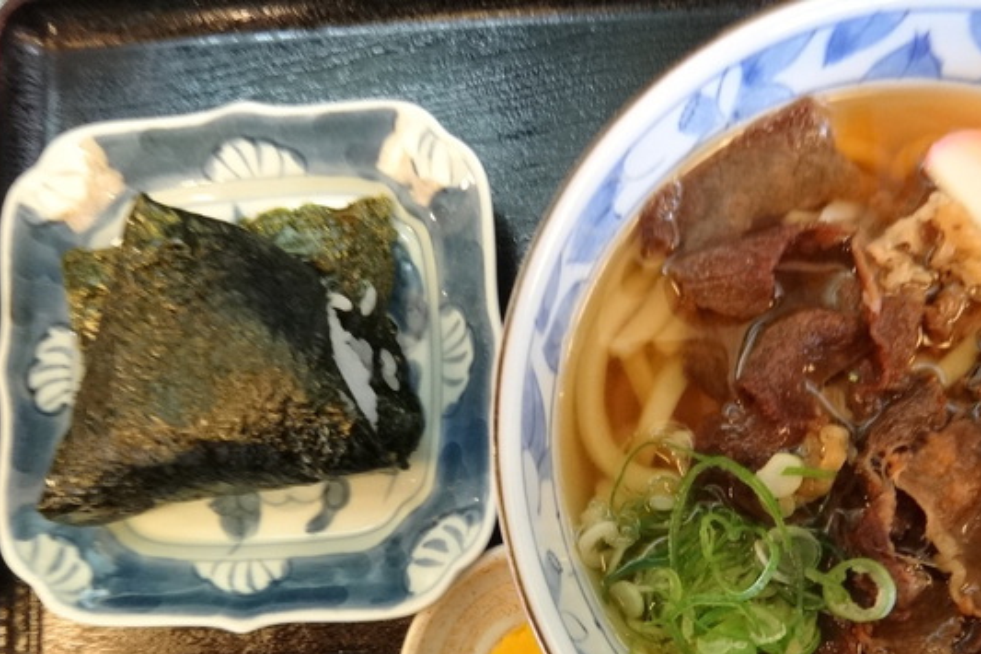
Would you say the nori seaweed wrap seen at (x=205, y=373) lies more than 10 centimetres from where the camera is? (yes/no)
yes

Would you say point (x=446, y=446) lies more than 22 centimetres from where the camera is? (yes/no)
yes

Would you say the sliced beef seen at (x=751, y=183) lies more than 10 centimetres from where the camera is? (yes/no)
yes

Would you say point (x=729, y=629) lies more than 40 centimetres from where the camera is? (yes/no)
no

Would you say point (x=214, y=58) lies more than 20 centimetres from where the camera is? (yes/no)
yes

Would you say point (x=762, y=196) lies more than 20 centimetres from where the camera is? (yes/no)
yes

